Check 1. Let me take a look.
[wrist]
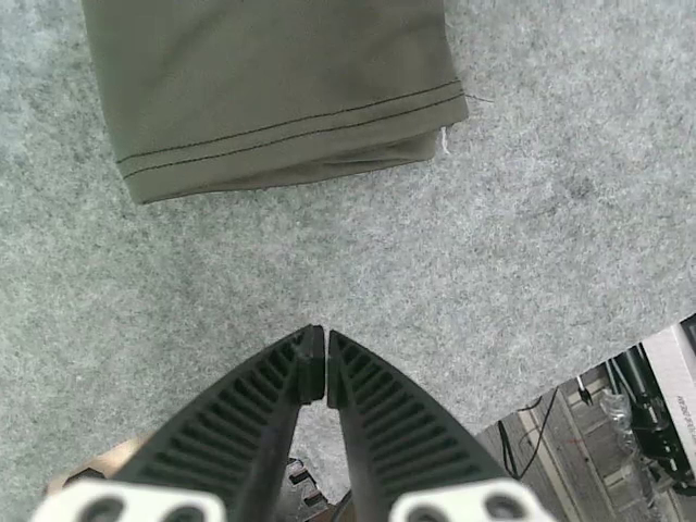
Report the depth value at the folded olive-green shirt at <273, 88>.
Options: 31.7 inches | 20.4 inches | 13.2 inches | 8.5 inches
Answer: 8.5 inches
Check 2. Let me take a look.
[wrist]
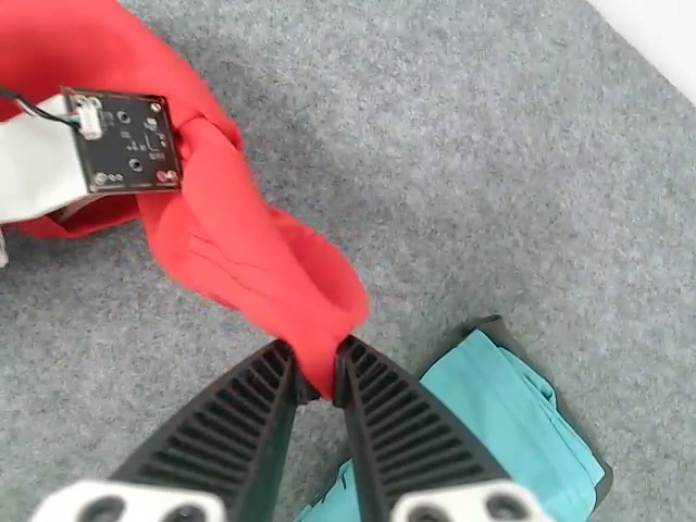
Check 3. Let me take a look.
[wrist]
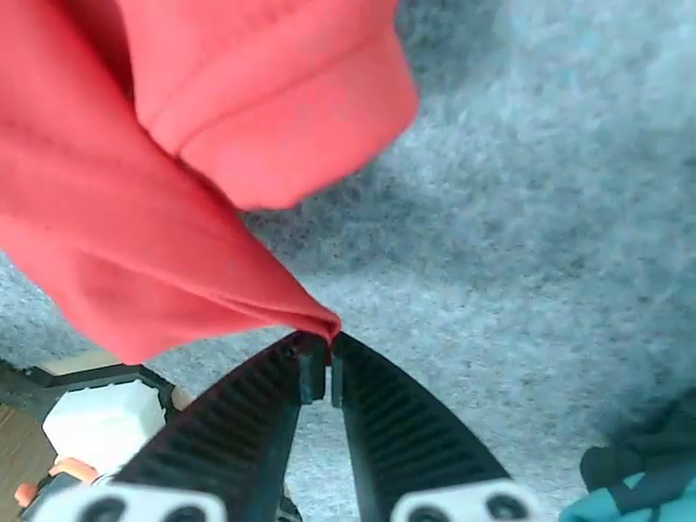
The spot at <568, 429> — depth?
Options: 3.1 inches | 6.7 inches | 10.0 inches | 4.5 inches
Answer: 6.7 inches
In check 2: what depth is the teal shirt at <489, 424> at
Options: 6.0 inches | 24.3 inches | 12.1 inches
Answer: 12.1 inches
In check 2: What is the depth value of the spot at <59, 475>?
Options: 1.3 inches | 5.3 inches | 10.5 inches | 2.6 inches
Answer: 10.5 inches
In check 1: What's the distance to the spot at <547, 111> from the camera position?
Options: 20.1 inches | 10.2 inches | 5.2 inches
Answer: 10.2 inches
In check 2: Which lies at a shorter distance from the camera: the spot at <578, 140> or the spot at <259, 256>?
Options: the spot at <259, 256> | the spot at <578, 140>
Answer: the spot at <259, 256>
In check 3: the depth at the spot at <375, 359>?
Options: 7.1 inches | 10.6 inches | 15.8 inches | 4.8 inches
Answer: 4.8 inches
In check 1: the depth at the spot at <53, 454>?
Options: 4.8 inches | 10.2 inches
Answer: 10.2 inches
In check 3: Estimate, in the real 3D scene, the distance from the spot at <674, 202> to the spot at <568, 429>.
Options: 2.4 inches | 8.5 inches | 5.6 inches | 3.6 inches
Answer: 3.6 inches
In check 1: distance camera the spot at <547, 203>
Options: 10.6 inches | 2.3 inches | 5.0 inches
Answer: 10.6 inches
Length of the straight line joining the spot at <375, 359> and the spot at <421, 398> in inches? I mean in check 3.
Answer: 0.8 inches
